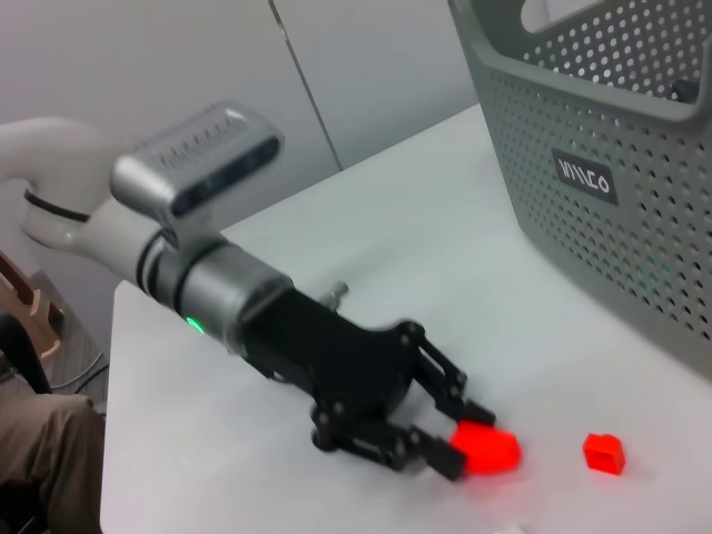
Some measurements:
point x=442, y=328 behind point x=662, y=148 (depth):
19.0 cm
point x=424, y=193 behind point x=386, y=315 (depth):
15.5 cm
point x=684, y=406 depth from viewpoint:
35.0 cm
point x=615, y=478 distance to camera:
33.0 cm
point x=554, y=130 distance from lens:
37.2 cm
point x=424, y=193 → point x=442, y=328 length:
22.8 cm
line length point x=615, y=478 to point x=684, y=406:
5.6 cm
